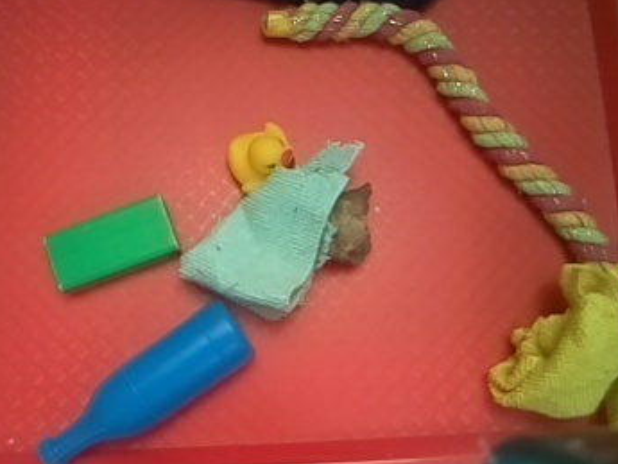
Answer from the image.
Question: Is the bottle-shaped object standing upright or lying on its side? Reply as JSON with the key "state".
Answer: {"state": "lying on its side"}

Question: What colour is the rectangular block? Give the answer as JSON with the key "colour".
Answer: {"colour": "green"}

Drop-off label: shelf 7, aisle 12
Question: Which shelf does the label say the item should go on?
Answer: The label says it should go on shelf 7.

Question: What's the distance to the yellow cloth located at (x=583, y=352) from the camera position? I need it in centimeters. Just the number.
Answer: 24.2

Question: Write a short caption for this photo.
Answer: Assorted toys and cloths on a red surface

